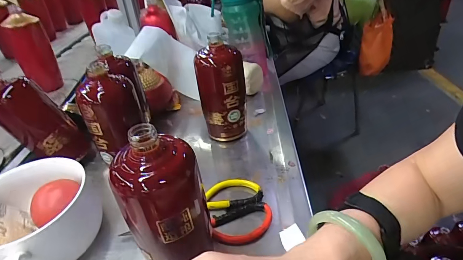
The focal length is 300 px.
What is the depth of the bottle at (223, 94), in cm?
52.8
